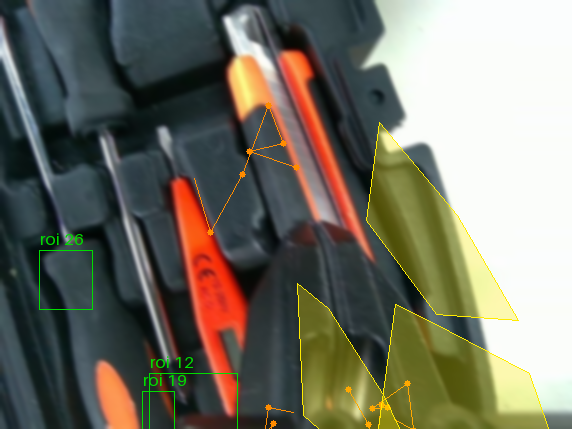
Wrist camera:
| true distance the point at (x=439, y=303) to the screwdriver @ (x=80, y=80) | 13 centimeters |
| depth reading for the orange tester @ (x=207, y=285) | 11 centimeters |
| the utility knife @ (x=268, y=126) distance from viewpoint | 11 centimeters |
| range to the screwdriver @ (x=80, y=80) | 11 centimeters |
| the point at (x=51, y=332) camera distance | 11 centimeters |
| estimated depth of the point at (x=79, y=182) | 11 centimeters |
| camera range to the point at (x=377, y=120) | 11 centimeters |
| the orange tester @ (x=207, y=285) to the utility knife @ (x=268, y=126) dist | 5 centimeters |
